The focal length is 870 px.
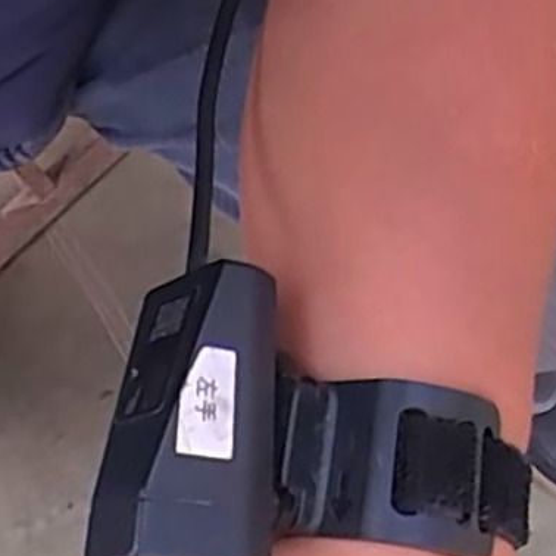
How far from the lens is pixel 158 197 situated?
0.837m

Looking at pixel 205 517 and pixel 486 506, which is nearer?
pixel 205 517

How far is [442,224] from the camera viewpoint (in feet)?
0.700

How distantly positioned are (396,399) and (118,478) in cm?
6.4

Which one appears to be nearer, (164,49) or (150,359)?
(150,359)

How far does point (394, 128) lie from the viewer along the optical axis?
22.1 centimetres

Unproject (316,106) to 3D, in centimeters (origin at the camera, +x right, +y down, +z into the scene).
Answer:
(1.0, -4.6, 23.0)

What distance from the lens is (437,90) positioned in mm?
221

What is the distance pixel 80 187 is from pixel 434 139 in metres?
0.663

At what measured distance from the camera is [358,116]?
0.224m

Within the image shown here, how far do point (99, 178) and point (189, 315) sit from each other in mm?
667

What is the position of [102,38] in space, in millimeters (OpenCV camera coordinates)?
(-80, -109, 397)

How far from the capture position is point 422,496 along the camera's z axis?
7.48 inches

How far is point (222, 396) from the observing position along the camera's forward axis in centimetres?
19.1

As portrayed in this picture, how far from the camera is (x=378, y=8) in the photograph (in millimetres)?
228

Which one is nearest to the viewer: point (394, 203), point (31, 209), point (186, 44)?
point (394, 203)

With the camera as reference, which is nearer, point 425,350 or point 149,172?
point 425,350

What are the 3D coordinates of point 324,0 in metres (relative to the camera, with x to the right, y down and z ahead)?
(0.013, -0.077, 0.237)

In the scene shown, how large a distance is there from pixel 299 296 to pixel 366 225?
0.026 m

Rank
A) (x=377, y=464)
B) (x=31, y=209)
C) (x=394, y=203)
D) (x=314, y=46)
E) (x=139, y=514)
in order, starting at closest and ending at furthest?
1. (x=139, y=514)
2. (x=377, y=464)
3. (x=394, y=203)
4. (x=314, y=46)
5. (x=31, y=209)

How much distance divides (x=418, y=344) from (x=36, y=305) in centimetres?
66.0

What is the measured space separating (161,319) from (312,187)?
0.053 m

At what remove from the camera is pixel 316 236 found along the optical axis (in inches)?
8.84
